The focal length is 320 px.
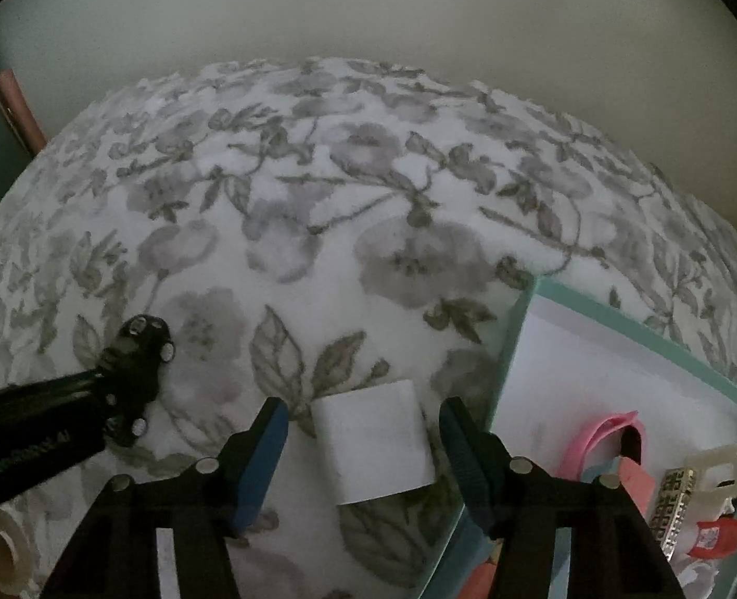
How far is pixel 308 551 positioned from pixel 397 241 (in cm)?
16.4

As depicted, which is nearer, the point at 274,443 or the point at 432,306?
the point at 274,443

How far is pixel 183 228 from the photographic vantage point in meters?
0.191

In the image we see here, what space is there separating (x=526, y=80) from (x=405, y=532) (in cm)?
45.6

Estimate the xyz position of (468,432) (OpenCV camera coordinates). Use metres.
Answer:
(0.031, 0.040, 0.089)

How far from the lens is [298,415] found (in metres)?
0.137

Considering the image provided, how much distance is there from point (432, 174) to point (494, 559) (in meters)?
0.218

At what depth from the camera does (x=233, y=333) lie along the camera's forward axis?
0.156 metres

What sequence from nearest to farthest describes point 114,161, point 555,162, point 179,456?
1. point 179,456
2. point 555,162
3. point 114,161

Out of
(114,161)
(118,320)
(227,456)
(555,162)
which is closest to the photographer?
(227,456)

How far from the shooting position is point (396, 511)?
11.6cm

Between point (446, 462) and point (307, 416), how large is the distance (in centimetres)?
6.6

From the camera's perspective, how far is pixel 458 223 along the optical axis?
17.2 centimetres

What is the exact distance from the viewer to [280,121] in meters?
0.248

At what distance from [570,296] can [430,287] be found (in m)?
0.074

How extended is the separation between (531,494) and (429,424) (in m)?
0.077

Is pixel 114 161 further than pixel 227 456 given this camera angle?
Yes

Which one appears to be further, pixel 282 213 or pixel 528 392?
pixel 282 213

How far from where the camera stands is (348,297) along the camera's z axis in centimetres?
16.5

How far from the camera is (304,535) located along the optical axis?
11.0 centimetres

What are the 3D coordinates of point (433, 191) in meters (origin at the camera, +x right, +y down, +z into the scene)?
(0.042, -0.070, 0.197)

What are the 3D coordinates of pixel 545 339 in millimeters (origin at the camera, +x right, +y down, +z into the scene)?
(93, 20, 150)

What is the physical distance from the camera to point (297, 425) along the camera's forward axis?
13.5cm
